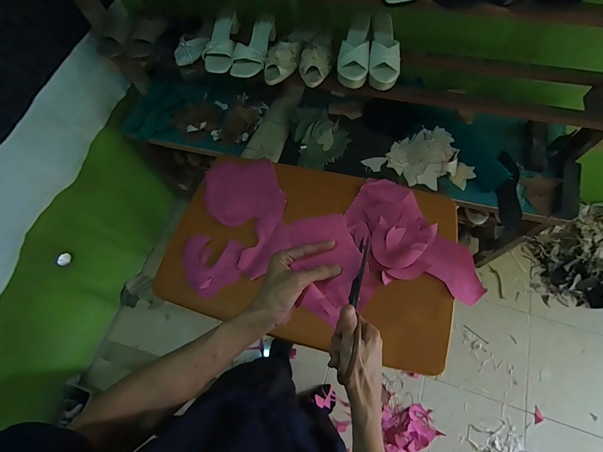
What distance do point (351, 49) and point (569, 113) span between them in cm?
70.2

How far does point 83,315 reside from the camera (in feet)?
4.251

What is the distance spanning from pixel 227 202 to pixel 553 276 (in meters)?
1.510

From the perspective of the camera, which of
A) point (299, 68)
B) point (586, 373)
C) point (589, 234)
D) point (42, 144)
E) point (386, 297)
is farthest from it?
point (589, 234)

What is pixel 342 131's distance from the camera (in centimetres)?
104.1

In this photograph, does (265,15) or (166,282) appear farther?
(265,15)

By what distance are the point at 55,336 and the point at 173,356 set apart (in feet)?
3.875

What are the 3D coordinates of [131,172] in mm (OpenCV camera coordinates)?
(-709, -221, 1249)

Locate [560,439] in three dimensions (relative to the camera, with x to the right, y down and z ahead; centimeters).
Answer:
(98.5, 81.4, 114.4)

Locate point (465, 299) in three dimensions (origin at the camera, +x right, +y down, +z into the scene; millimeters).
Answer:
(392, 175, 720)

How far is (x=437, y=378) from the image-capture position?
4.121 ft

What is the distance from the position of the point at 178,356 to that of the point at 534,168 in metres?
1.142

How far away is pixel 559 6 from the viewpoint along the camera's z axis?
590 millimetres

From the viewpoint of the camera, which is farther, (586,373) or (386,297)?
(586,373)

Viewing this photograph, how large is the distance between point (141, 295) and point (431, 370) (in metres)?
1.430

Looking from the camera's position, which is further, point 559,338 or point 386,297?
point 559,338

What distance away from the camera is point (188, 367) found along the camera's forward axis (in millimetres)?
382

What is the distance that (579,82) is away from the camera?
0.836m

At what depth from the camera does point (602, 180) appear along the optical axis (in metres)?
1.394

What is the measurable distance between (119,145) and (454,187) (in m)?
1.205

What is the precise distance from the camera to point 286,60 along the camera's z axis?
0.821 m

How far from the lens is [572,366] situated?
1.236m

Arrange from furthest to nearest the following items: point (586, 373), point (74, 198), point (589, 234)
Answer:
1. point (589, 234)
2. point (586, 373)
3. point (74, 198)
